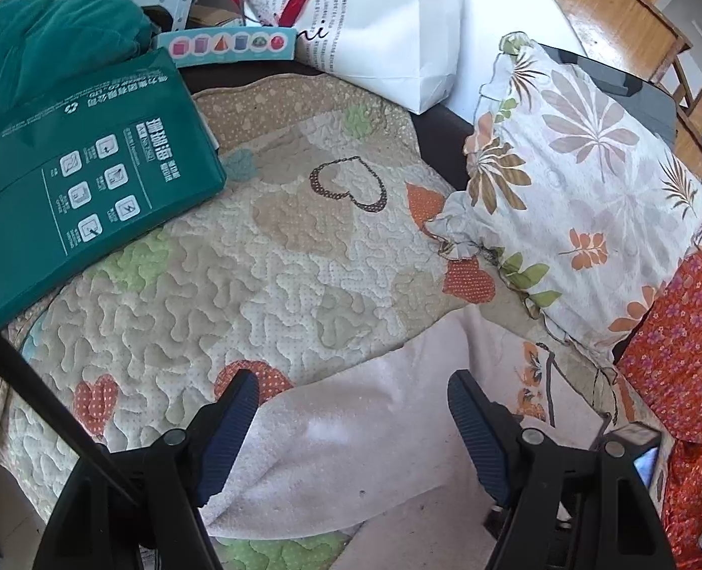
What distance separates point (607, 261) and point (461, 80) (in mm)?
445

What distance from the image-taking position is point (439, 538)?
0.195 meters

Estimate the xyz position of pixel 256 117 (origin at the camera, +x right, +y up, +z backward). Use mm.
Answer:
(-125, 222, -352)

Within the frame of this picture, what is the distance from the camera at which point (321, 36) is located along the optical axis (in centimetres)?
36.2

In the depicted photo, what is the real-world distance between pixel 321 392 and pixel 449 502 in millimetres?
161

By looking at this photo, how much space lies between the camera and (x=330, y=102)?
17.34 inches

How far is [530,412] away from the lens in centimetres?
30.6

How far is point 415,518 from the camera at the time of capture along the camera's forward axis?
0.201 meters

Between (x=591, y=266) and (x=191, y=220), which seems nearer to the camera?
(x=191, y=220)

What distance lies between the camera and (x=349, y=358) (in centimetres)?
26.6

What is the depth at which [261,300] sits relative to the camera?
26.2cm

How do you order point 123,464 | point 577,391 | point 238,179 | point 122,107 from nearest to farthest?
point 123,464 < point 122,107 < point 238,179 < point 577,391

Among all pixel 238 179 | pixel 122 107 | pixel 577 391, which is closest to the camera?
pixel 122 107

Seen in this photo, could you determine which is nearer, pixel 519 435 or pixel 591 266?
pixel 519 435

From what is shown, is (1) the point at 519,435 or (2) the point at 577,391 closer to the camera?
(1) the point at 519,435

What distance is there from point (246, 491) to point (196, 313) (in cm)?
14.3

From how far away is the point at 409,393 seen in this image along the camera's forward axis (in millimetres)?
275

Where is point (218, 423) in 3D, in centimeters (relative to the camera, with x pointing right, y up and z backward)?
(-3.8, -4.0, -7.6)

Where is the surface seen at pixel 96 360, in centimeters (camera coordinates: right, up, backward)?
(-19.3, -5.6, -17.0)

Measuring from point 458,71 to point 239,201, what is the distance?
0.522m

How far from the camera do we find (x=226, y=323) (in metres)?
0.237

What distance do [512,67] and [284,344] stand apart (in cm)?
53.2

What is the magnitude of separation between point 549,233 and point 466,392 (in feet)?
1.250
